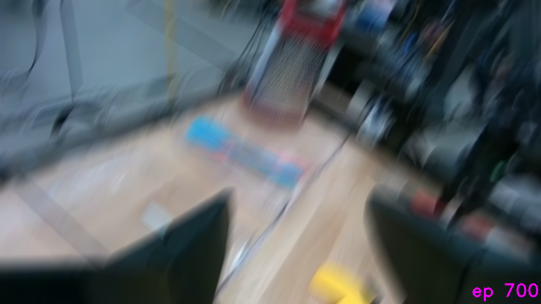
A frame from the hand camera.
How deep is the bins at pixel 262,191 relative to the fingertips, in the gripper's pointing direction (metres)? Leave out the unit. 0.291
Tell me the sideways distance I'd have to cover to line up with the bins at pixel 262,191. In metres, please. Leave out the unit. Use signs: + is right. -0.027
